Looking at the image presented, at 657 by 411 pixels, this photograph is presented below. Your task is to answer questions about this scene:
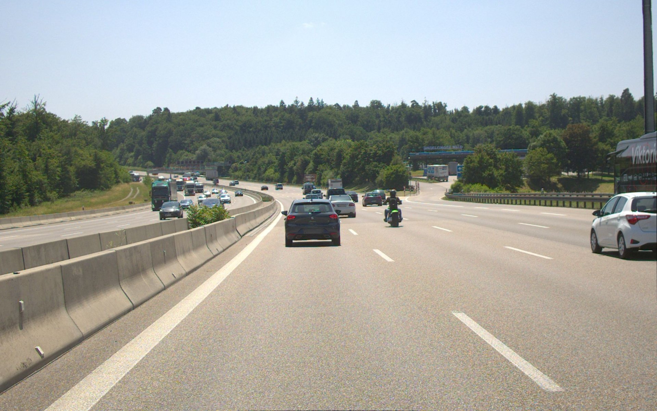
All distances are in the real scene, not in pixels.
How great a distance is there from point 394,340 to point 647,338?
9.43 feet

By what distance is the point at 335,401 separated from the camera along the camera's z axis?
30.4ft

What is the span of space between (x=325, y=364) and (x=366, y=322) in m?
3.79

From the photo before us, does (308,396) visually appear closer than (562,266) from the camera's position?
Yes

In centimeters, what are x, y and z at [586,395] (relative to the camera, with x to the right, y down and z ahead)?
(209, 155, 940)

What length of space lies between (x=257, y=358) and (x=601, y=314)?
20.1 ft

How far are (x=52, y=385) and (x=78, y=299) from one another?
244 cm

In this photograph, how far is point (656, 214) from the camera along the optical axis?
2493 cm

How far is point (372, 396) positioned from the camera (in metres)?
9.48

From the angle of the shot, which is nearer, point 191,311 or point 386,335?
point 386,335

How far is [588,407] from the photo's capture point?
8903mm

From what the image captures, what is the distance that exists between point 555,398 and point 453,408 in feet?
3.05

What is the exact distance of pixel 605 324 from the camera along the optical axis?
14.7 m

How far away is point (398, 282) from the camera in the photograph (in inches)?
876

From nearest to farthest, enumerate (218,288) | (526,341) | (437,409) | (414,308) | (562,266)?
(437,409)
(526,341)
(414,308)
(218,288)
(562,266)

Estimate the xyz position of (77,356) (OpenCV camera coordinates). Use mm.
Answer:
(-2435, 1505, 11458)

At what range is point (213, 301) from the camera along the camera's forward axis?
60.9ft

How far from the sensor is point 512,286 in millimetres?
20907

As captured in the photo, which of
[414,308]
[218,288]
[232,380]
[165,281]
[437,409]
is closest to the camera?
[437,409]

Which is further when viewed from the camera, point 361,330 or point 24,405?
point 361,330

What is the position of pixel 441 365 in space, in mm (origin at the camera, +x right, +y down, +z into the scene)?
(1092, 1550, 11156)

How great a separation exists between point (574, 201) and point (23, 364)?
70.3m

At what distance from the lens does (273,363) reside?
11.6m
